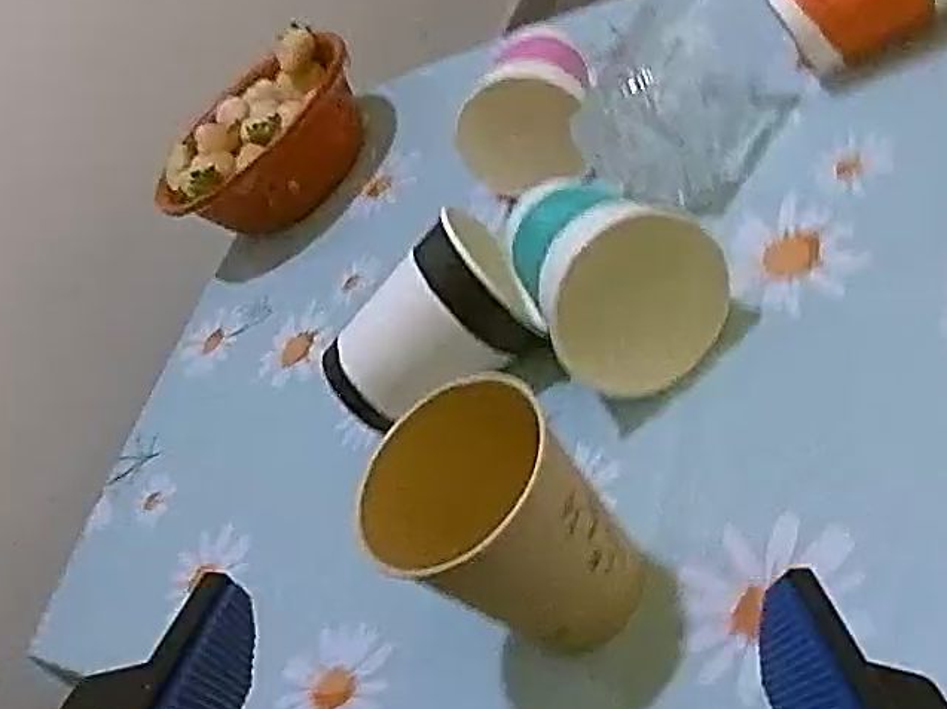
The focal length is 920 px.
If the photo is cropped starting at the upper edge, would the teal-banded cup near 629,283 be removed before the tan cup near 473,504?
yes
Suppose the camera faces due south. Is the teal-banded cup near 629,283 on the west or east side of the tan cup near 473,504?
west
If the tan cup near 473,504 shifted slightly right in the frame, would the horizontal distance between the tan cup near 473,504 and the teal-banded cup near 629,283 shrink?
yes
